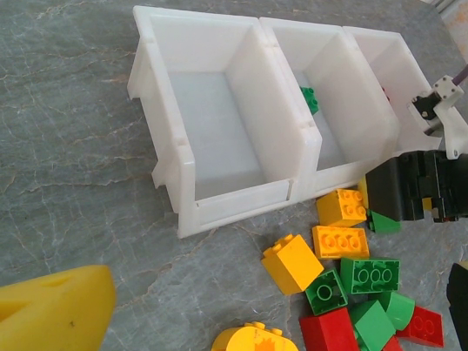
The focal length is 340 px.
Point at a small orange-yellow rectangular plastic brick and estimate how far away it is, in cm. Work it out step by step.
Position in the image: (290, 261)
Endpoints: (276, 242), (307, 286)
Size in the image = √((307 − 276)² + (286 − 242)²) = 54 px
Physical size ≈ 4.5 cm
Depth = focal length × physical size / size in the image = 340 × 4.5 / 54 = 28.3 cm
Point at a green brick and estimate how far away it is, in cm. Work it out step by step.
Position in the image: (325, 293)
Endpoints: (308, 298), (342, 286)
Size in the image = √((342 − 308)² + (298 − 286)²) = 36 px
Physical size ≈ 3.3 cm
Depth = focal length × physical size / size in the image = 340 × 3.3 / 36 = 31.2 cm
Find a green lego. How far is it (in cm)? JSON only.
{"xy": [374, 329], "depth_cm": 30.2}
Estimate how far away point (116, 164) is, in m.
0.287
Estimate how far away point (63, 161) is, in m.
0.268
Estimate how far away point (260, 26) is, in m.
0.332
